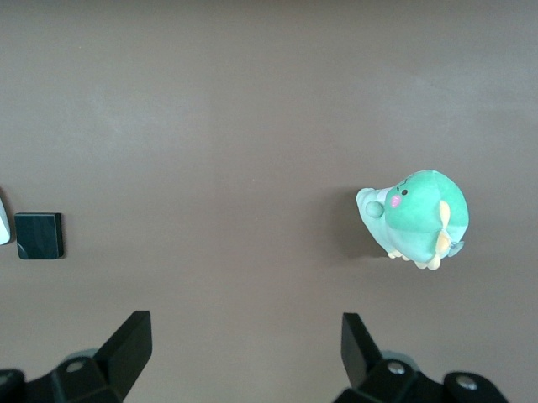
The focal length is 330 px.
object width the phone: 8 cm
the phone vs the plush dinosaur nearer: the plush dinosaur
